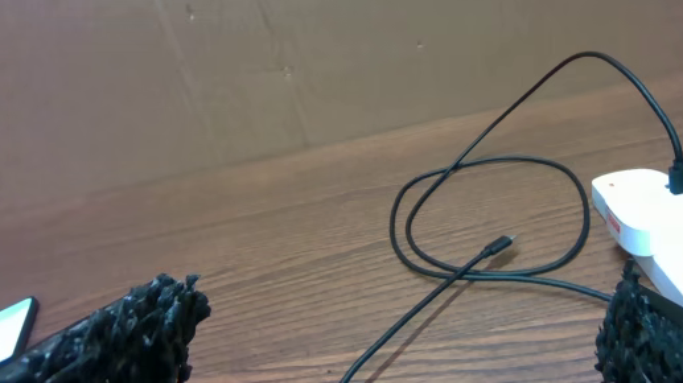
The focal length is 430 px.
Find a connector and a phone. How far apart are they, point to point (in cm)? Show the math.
Connector: pixel (681, 172), depth ≈ 28.2 cm
Phone: pixel (8, 324), depth ≈ 41.2 cm
Difference across the image ≈ 58.6 cm
Depth difference = 41.2 − 28.2 = 13.0 cm
Distance = √(difference across the image² + depth difference²) = √(58.6² + 13.0²) = 60.0 cm
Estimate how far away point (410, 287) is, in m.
0.349
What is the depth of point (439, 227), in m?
0.410
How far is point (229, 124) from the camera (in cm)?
64.3
